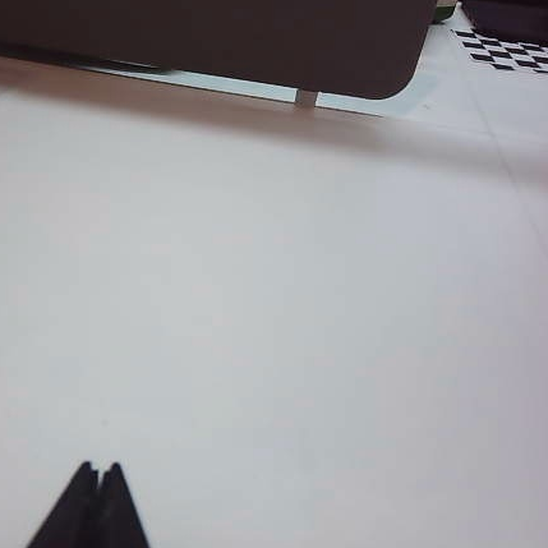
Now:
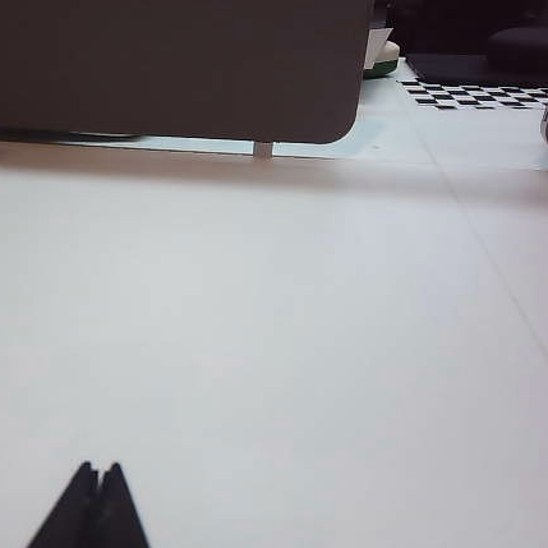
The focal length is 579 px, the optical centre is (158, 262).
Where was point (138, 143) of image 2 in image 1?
[171, 78]
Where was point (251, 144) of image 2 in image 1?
[293, 92]
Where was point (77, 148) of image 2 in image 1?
[103, 77]
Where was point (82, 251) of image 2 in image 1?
[105, 201]
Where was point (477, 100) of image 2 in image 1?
[536, 62]
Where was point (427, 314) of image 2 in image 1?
[477, 314]
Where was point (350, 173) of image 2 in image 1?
[399, 135]
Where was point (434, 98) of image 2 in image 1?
[491, 55]
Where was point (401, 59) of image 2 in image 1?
[458, 5]
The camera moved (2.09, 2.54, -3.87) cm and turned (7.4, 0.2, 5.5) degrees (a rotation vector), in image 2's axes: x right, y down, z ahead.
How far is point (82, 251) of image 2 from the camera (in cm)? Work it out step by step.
Same point in image 1: (105, 201)
Lens distortion: small
Without the rotation = (105, 201) rotated by (-7.4, -0.2, -5.5) degrees = (101, 281)
Shift in y = 281 - 251 = 30 px
Pixels from centre = 281 - 262 = 19 px
Depth = (focal length × move down - pixels from centre × move ahead) / shift = (579 × 2.54 - 19 × (-3.87)) / 30 = (1470.66 - (-73.53)) / 30 = 1544.19 / 30 = 51.5 cm
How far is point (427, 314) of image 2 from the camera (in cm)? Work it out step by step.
Same point in image 1: (477, 314)
Lens distortion: small
Without the rotation = (477, 314) rotated by (-7.4, -0.2, -5.5) degrees = (487, 359)
Shift in x = 487 - 427 = 60 px
Pixels from centre = 487 - 158 = 329 px
Depth = (focal length × move right - pixels from centre × move ahead) / shift = (579 × 2.09 - 329 × (-3.87)) / 60 = (1210.11 - (-1273.23)) / 60 = 2483.34 / 60 = 41.4 cm
